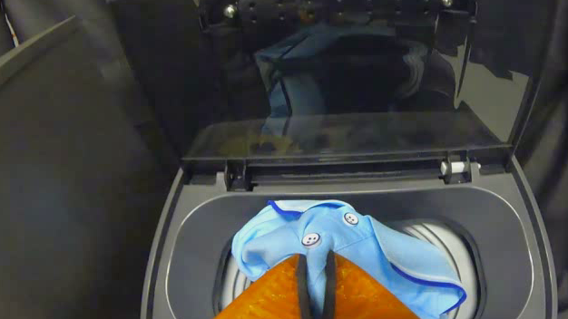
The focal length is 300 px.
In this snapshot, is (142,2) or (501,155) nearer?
(142,2)

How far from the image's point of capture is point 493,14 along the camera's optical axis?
5.74 inches

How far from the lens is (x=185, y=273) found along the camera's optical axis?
28.7cm

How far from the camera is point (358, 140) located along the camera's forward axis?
0.893ft

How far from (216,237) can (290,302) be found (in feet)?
0.856

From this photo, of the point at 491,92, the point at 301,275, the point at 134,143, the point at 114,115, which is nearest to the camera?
the point at 301,275

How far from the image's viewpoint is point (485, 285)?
0.233 metres

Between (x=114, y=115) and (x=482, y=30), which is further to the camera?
(x=114, y=115)

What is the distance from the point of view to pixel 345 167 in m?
0.302

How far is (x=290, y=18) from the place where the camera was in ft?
0.597

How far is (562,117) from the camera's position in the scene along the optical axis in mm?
631

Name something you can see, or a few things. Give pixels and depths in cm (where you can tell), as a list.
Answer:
- large dark grey curved panel [15, 192]
- top-loading washing machine [185, 255]: 29.6 cm
- dark glass lid [361, 74]

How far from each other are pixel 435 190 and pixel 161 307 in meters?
0.304

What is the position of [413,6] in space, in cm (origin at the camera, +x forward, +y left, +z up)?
(15.6, -8.2, 11.5)

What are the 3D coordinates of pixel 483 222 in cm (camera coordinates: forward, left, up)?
(26.3, -21.2, -8.4)

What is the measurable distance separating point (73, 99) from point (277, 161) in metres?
0.221

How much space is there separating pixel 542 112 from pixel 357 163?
86.3cm

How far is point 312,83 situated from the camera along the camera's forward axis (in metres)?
0.227
